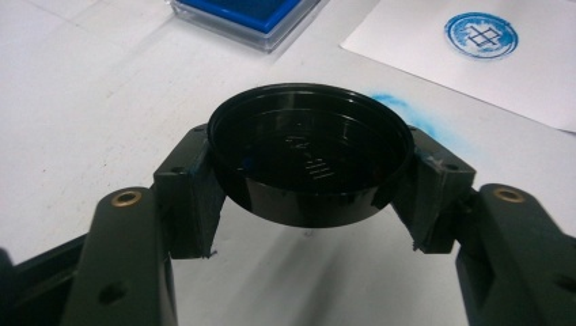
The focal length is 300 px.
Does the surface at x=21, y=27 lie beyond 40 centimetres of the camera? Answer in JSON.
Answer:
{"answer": false}
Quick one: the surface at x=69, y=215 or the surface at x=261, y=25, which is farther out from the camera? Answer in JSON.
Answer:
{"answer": "surface at x=261, y=25"}
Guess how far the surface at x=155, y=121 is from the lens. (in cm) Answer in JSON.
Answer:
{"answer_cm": 17.0}
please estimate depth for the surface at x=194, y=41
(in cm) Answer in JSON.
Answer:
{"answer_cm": 20.3}
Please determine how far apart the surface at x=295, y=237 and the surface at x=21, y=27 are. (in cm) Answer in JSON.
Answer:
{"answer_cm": 26.8}
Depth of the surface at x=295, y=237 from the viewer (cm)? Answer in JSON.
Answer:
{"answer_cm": 13.1}
